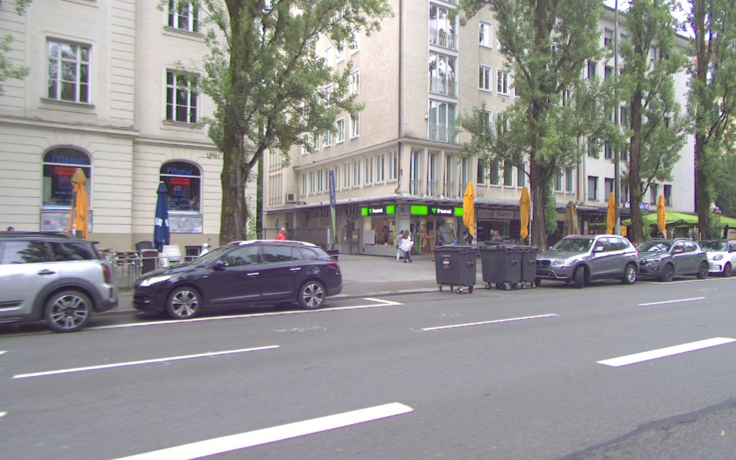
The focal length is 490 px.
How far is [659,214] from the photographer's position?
3031 cm

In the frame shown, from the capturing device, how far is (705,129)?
30950mm

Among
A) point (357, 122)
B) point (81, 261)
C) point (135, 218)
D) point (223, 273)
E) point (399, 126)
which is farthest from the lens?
point (357, 122)

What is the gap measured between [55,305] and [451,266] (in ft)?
32.1

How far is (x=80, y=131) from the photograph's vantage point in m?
18.4

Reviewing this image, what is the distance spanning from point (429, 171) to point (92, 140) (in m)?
18.4

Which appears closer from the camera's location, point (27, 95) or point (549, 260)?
point (549, 260)

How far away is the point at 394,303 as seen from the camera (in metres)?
11.0

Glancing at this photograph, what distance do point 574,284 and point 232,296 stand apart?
35.1ft

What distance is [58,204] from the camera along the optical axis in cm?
1821

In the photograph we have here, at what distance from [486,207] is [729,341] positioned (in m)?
25.1

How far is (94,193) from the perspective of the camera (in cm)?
1869

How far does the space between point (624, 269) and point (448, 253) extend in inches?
295

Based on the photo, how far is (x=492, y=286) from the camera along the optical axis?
1491cm

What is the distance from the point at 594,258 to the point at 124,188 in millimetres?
17568

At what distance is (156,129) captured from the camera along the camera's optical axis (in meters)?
21.2

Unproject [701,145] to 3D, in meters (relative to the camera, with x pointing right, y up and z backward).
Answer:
(19.60, 4.79, -29.61)

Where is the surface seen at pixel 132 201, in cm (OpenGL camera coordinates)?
(-1011, 119, -2074)

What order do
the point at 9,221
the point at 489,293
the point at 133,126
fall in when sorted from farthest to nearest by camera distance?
1. the point at 133,126
2. the point at 9,221
3. the point at 489,293

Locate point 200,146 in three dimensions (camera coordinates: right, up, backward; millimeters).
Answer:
(-7696, 3675, -22251)

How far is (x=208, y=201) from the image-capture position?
2249 centimetres

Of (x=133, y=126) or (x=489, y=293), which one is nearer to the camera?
(x=489, y=293)

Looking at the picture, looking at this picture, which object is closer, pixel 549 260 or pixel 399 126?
pixel 549 260
